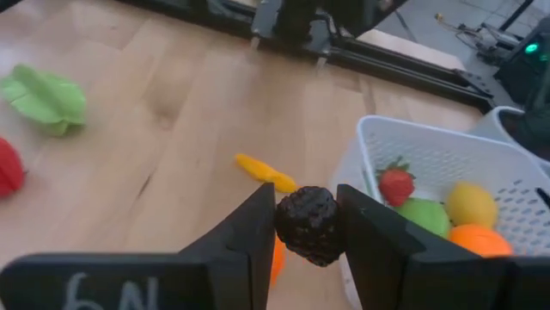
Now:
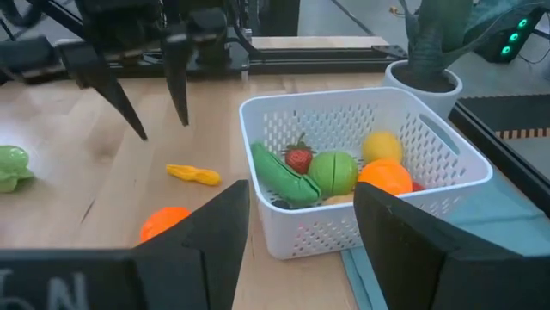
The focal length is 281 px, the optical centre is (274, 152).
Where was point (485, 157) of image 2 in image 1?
out of view
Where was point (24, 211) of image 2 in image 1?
[71, 166]
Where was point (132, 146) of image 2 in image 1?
[195, 114]
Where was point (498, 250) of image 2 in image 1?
on the gripper
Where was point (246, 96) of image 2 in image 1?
[320, 88]
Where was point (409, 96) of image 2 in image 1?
[529, 162]
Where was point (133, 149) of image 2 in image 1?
[195, 118]
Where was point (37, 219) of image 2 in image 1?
[86, 181]
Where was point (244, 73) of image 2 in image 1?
[322, 60]
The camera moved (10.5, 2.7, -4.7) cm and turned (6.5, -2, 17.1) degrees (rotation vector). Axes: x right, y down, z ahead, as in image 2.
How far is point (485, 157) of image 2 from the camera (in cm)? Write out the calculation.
Match in image 1: out of view, so can't triangulate
Depth ≈ 36.7 cm
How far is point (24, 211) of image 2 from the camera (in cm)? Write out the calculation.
Match in image 1: (71, 166)
Lens distortion: small
Without the rotation = (71, 166) rotated by (-6.5, 2, -17.1) degrees = (98, 255)
Shift in x = 98 − 24 = 74 px
Pixels from centre = 98 − 274 = -176 px
Depth = (focal length × move right − pixels from centre × move ahead) ÷ shift = (281 × 10.5 − (-176) × (-4.7)) ÷ 74 = (2950.5 − 827.2) ÷ 74 = 2123.3 ÷ 74 = 28.7 cm
